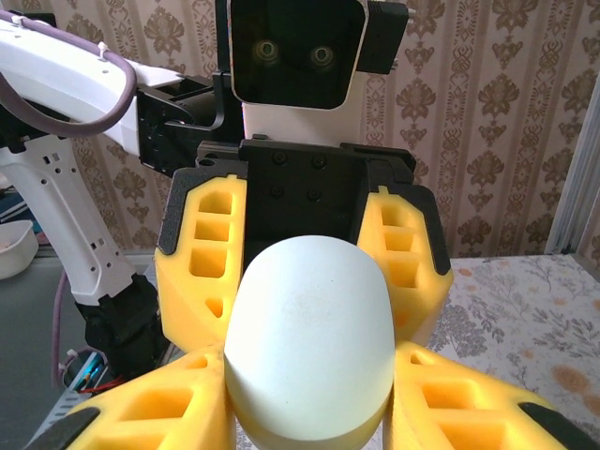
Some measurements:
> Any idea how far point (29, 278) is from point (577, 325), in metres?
~0.995 m
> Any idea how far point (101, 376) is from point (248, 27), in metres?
~0.524 m
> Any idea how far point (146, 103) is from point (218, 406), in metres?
~0.233 m
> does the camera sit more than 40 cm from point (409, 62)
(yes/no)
yes
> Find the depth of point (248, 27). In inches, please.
Roughly 5.1 in from the viewpoint.
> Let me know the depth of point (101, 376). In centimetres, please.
49.4 cm, roughly.
